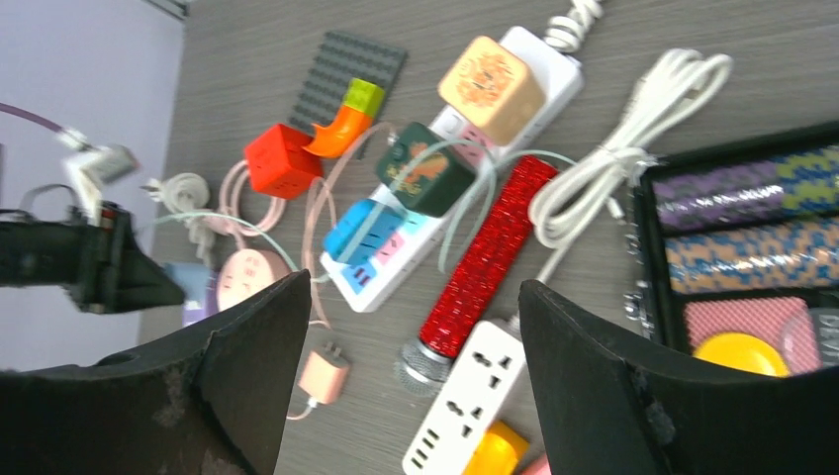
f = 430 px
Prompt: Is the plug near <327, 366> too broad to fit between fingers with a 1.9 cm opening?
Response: Yes

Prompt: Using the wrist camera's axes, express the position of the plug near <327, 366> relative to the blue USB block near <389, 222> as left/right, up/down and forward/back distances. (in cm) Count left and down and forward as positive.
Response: [+6.7, +14.7, +4.8]

